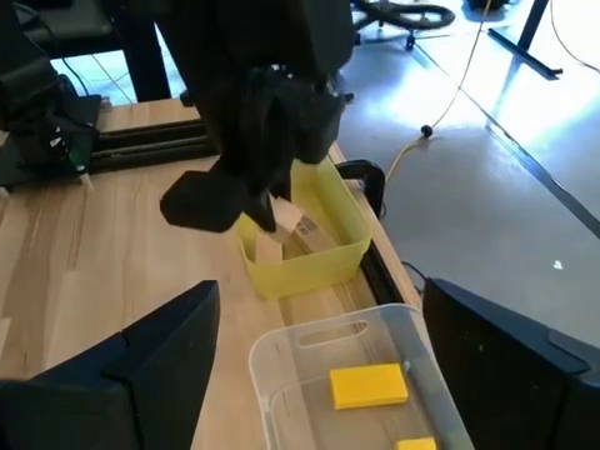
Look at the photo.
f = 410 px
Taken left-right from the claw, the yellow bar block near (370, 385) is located 6 cm to the right.
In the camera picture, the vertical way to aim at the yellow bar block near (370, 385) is down.
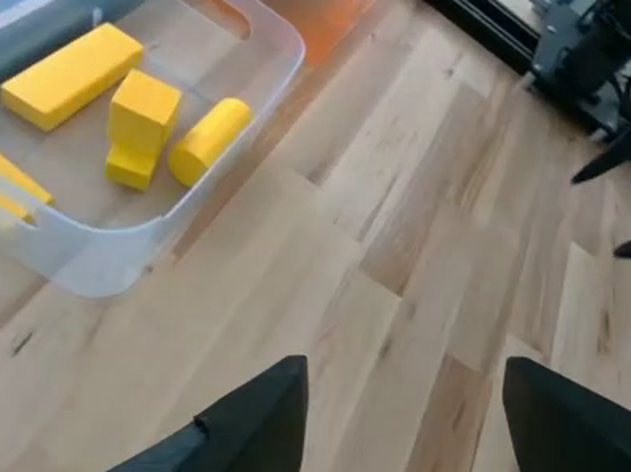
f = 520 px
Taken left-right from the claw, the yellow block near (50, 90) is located 19 cm to the left.
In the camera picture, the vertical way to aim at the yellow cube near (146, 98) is up.
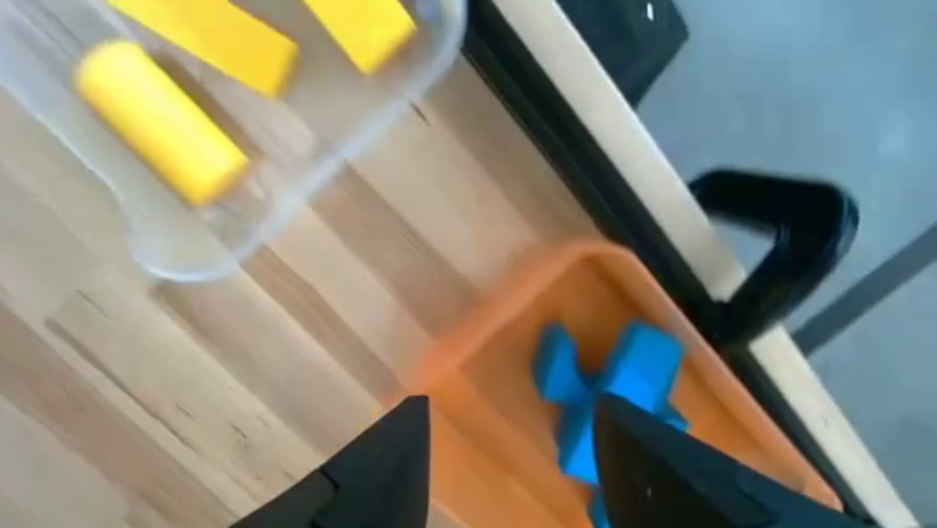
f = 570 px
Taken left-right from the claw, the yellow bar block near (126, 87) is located 14 cm to the left.
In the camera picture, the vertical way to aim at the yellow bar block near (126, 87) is up.
